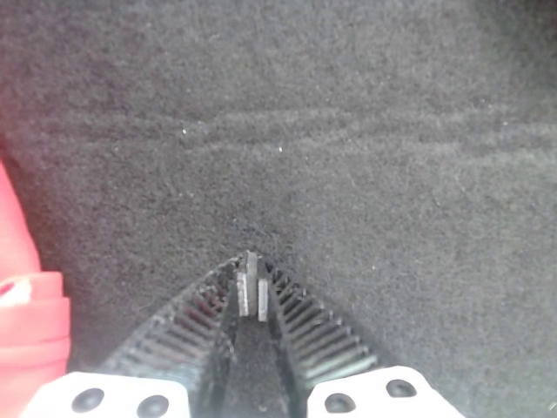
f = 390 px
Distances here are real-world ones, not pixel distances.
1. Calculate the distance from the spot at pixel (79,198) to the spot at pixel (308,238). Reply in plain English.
Straight-line distance, the spot at pixel (79,198) to the spot at pixel (308,238): 0.075 meters.
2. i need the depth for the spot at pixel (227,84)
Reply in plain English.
The photo places the spot at pixel (227,84) at a depth of 0.119 meters.
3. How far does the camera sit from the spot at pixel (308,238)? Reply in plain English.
The estimated depth of the spot at pixel (308,238) from the camera is 0.123 meters.
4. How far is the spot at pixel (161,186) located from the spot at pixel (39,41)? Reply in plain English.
Taking depth into account, the spot at pixel (161,186) and the spot at pixel (39,41) are 0.059 meters apart.
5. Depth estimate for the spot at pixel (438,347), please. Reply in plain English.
The estimated depth of the spot at pixel (438,347) from the camera is 0.122 meters.
